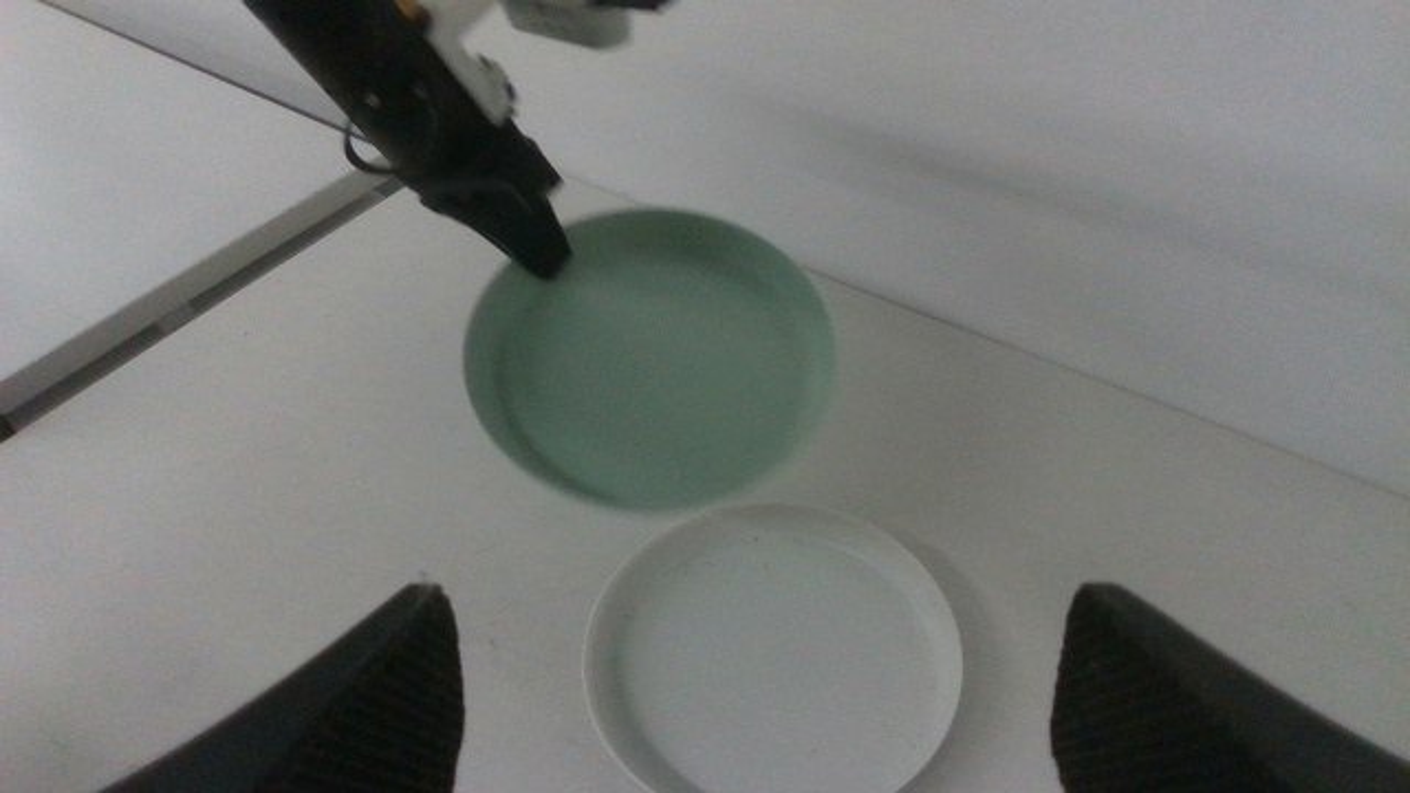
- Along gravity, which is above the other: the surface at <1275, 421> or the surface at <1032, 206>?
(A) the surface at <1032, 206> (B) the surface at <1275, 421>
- A
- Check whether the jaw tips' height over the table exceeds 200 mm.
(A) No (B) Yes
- B
